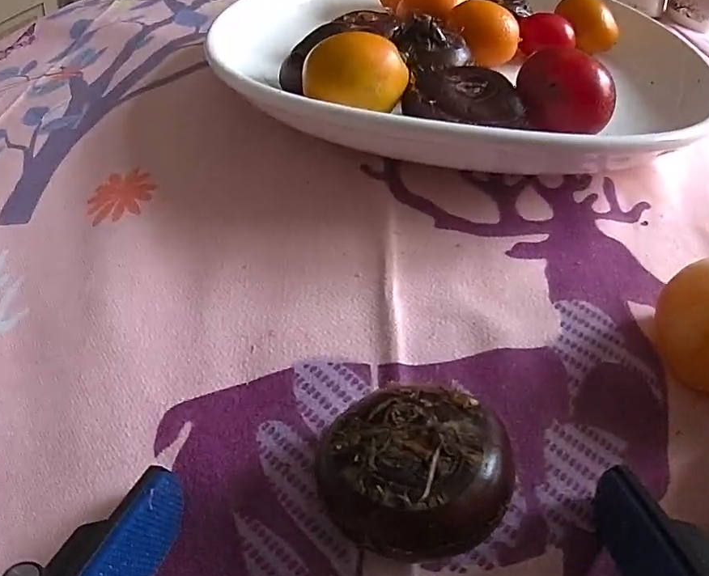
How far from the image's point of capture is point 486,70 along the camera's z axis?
175mm

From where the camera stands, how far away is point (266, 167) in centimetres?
18.9

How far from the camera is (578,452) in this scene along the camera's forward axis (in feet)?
0.364

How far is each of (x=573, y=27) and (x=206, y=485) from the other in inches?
10.95

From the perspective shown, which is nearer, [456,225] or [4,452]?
[4,452]

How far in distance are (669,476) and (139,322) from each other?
0.519 ft

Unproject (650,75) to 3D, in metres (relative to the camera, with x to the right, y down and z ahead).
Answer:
(0.161, -0.124, 0.225)

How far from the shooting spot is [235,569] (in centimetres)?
9.8

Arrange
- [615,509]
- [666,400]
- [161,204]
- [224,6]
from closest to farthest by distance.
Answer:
[615,509] < [666,400] < [161,204] < [224,6]

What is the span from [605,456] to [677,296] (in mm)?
48

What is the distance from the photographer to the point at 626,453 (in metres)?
0.109

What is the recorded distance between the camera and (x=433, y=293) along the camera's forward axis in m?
0.145

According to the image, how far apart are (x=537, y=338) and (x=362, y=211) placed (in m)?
0.072

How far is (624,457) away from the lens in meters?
0.108

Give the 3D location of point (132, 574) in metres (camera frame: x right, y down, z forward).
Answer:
(-0.045, 0.055, 0.080)

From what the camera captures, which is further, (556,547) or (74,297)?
(74,297)

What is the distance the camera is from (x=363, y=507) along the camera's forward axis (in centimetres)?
8.9
